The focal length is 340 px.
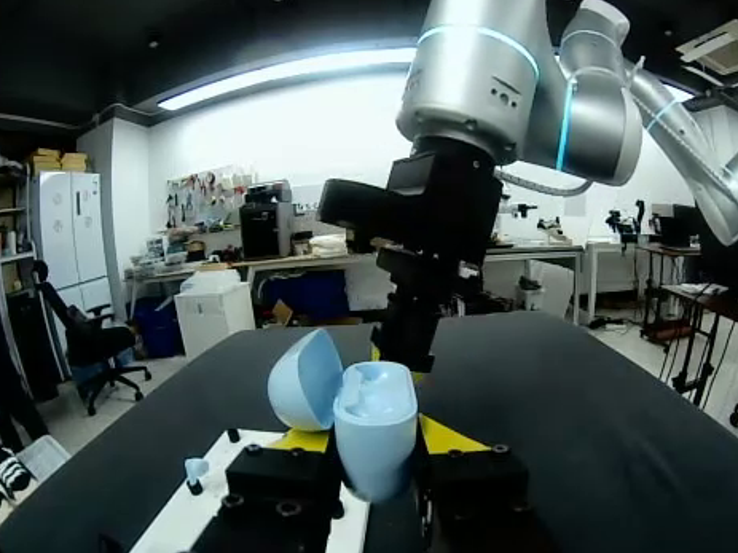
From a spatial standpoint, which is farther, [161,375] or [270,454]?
[161,375]

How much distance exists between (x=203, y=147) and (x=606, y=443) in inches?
153.97

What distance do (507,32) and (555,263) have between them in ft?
9.401

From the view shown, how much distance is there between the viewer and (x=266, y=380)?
0.442 m

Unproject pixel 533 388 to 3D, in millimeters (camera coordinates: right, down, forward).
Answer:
(194, 131, 348)

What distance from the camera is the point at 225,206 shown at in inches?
124.41

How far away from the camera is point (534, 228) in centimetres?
259.6

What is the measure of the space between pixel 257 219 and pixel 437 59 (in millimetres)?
2657

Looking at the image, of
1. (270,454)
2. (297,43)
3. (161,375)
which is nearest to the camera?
(270,454)

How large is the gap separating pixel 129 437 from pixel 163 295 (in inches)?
136.63

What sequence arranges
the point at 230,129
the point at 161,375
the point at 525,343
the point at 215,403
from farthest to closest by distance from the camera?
the point at 230,129 → the point at 161,375 → the point at 525,343 → the point at 215,403

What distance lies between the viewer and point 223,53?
8.340 ft

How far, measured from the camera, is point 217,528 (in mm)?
55

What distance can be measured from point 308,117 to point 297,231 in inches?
45.75

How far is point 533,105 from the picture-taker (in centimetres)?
21.6

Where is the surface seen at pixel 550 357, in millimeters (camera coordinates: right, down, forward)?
(260, 115, 422)

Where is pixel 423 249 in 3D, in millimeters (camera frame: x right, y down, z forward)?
(33, -16, 201)

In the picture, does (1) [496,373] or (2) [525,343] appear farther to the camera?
(2) [525,343]

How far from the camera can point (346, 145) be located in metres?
3.004

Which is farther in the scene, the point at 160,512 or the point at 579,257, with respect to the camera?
the point at 579,257

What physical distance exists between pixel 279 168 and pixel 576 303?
2.893 m

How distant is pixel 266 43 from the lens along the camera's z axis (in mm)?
2506

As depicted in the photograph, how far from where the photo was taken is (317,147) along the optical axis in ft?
9.965
